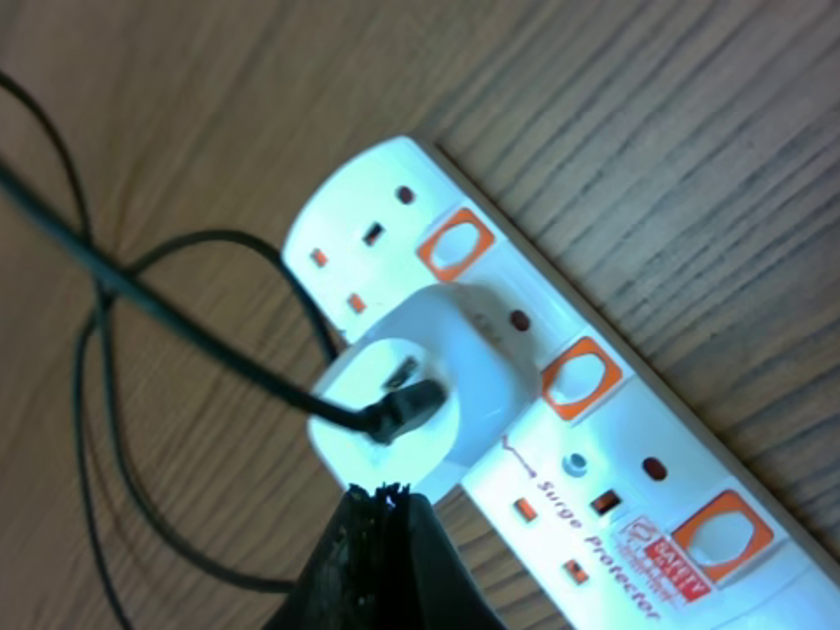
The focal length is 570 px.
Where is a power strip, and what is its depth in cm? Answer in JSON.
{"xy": [653, 536], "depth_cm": 15.6}
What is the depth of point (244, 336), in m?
0.26
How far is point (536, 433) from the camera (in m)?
0.17
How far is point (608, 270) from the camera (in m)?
0.18
